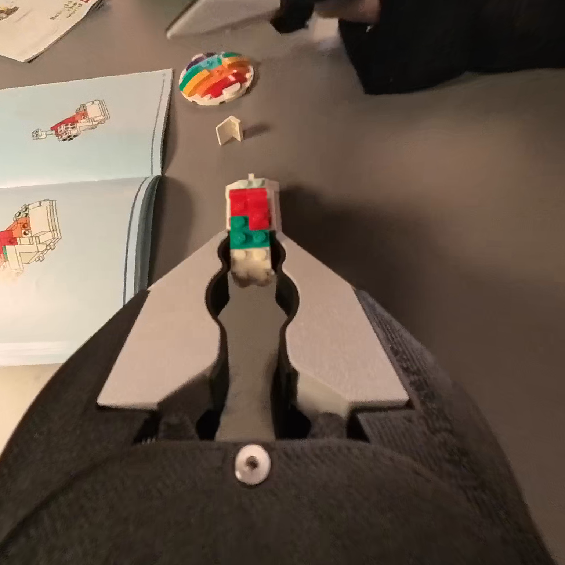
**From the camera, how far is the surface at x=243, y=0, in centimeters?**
14.7 cm, roughly.

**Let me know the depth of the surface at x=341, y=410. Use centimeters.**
It's roughly 6.7 cm from the lens.

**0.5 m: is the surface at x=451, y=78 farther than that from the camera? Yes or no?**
no

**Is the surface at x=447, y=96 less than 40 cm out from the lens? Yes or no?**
yes

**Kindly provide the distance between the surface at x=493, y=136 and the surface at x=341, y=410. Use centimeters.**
~23.3 cm

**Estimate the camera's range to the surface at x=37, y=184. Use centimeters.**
The depth is 19.6 cm.

